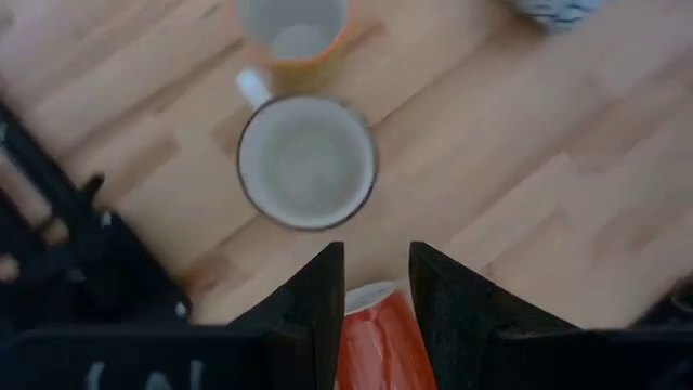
The upright yellow mug at column 296, row 43 and the point at column 274, row 264: distance, in inches?
Approximately 8.6 inches.
From this vantage point, how far off is the upright yellow mug at column 296, row 43, in inches?
13.4 inches from the camera.
Is the gap between the camera and the point at column 534, row 283 smaller than 10 inches? Answer yes or no.
No
For this image, determine the depth of the point at column 505, row 94. Answer in inches.
Around 14.2 inches.
If you measured straight from the point at column 310, row 247 to the point at column 505, row 94 with a ruler, what would you get, in inches?
roughly 10.0 inches
Distance of the point at column 274, row 264 from the lens, in inches?
Around 13.8 inches.
Which object lies further away from the lens, the point at column 393, row 311 or the point at column 310, row 247?
The point at column 310, row 247 is further away.
Give the depth of the point at column 169, row 194 relative to the camera. Answer in inches.
About 13.3 inches.
